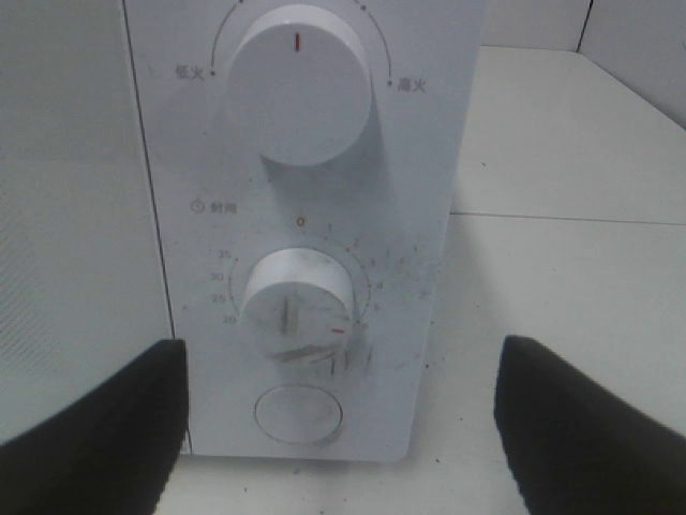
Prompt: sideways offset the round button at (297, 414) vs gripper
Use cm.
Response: 1.7 cm left to line up with the round button at (297, 414).

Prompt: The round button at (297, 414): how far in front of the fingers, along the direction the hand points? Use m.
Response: The round button at (297, 414) is 0.078 m ahead.

